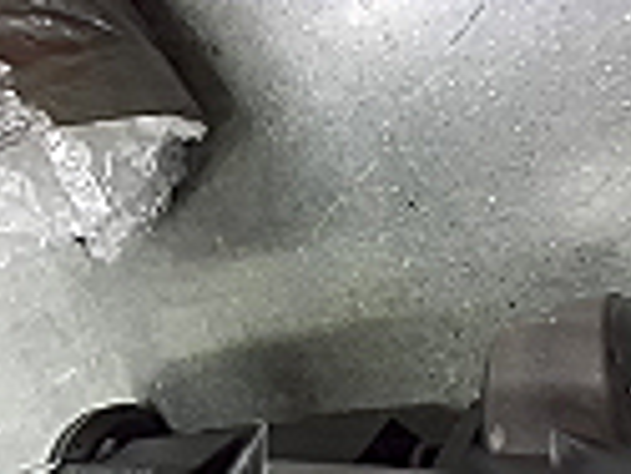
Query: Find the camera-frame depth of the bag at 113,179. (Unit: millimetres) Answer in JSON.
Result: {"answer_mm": 363}
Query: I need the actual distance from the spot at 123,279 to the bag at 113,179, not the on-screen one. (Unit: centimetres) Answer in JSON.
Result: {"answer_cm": 25.7}
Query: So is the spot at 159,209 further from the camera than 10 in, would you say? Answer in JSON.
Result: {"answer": true}
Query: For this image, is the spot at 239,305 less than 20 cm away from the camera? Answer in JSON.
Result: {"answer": false}
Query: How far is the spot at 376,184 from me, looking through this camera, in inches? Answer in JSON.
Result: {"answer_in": 12.8}
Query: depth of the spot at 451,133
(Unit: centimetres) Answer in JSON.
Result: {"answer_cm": 28.2}
